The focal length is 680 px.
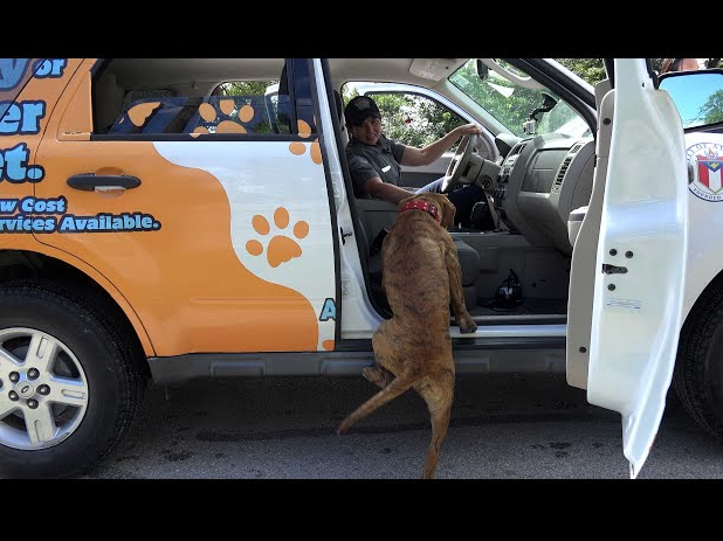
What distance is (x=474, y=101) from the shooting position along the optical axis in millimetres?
4606

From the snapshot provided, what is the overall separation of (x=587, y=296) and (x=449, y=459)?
107 cm

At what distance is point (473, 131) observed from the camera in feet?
14.2

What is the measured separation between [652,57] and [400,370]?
157 cm

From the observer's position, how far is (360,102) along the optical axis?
4.05m

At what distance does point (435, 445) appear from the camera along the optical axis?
2.82 meters

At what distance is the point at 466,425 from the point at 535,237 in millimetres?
1129

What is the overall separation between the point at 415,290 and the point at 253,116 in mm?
1018

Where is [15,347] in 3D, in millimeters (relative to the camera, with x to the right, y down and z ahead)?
(-1473, 329, 2907)

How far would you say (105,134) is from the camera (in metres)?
2.77

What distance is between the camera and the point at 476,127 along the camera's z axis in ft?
14.2

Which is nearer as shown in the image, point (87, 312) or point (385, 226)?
point (87, 312)

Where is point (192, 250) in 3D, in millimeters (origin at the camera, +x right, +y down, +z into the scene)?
(-682, -80, 2756)

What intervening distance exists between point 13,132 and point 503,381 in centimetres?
298

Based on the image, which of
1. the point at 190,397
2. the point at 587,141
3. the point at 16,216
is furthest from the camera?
the point at 190,397

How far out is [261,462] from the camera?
127 inches

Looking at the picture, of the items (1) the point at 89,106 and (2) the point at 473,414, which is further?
(2) the point at 473,414

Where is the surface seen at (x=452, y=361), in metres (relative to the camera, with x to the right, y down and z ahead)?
(0.39, 0.39, 2.92)

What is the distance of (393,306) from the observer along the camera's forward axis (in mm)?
2987

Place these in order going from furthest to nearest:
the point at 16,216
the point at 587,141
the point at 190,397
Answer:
the point at 190,397
the point at 587,141
the point at 16,216

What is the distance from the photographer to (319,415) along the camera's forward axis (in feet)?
12.3

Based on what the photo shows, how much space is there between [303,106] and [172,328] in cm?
108

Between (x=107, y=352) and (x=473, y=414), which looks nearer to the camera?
(x=107, y=352)
